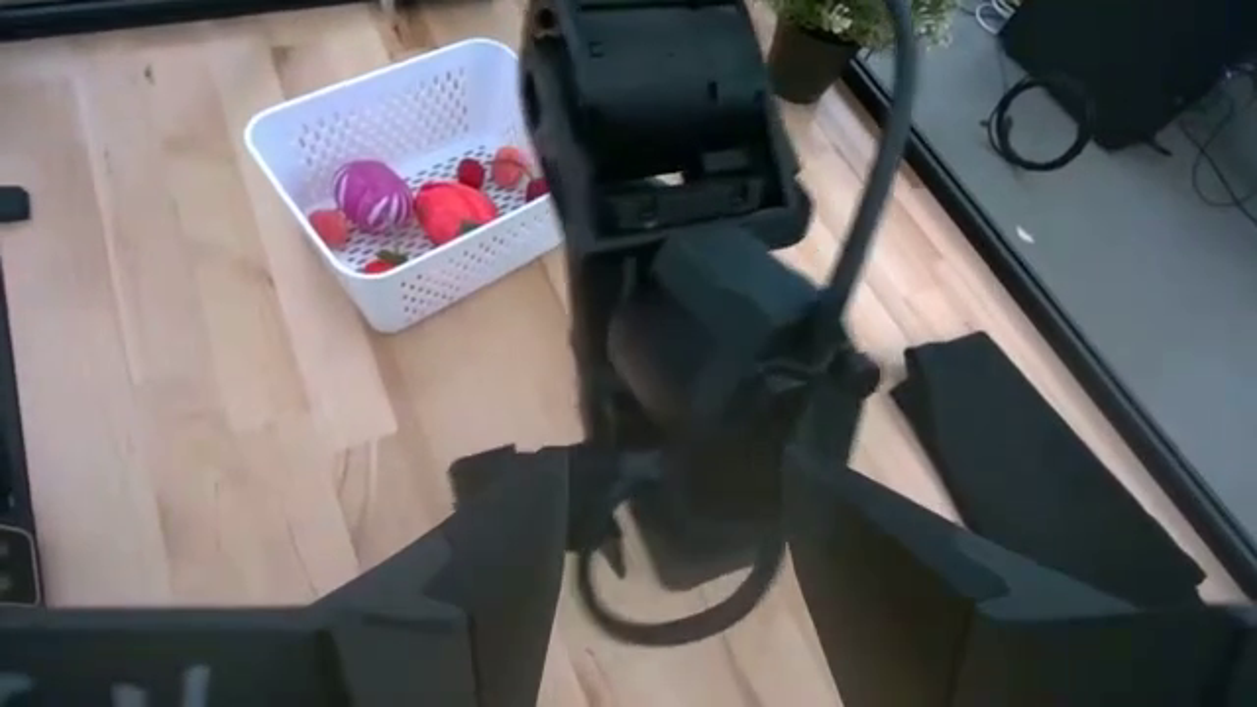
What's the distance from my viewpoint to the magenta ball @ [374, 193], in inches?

Approximately 17.1in

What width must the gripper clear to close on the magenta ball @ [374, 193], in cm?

Approximately 4.9cm

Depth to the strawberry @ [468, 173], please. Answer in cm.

Approximately 49.2cm

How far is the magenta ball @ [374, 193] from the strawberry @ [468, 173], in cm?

Approximately 8.3cm

